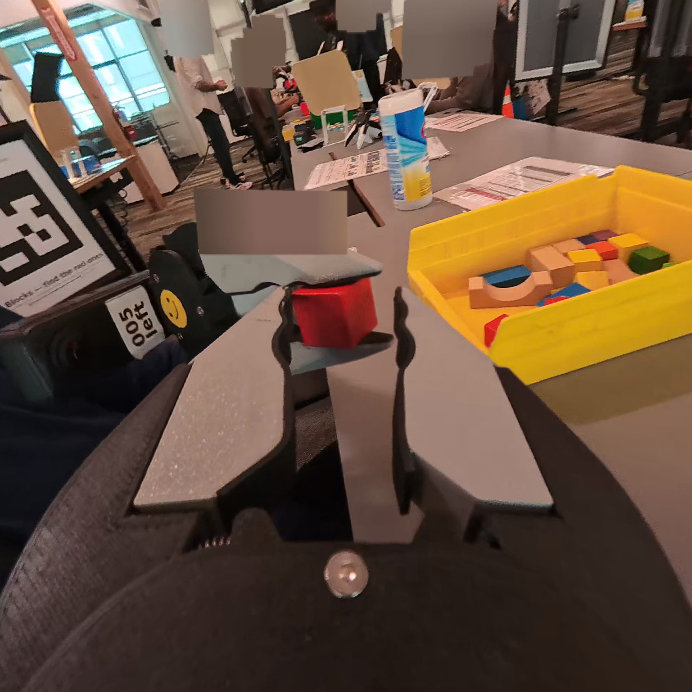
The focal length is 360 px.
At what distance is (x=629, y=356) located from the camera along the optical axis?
1.157 ft

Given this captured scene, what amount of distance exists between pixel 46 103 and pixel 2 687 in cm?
256.3

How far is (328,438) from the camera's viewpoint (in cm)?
61.7

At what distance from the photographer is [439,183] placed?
847mm

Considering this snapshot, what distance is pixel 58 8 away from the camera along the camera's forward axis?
3458 millimetres

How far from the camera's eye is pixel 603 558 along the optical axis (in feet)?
0.188

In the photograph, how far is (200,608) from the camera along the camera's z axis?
48mm

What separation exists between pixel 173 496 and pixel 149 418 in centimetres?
2.2

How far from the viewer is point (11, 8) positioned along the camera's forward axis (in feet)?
13.018

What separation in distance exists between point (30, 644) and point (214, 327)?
0.174 metres

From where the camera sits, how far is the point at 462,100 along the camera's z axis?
1678 mm

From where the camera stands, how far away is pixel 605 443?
29.7cm

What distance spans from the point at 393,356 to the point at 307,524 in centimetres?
21.0

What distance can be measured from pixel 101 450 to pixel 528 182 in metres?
0.866

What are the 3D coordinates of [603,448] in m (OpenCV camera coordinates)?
(0.204, 0.080, 0.295)

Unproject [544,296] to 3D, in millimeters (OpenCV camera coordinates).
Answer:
(235, -61, 427)

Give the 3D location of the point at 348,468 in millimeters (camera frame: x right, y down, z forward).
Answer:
(2, 109, 335)

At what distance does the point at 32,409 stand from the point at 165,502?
320 mm
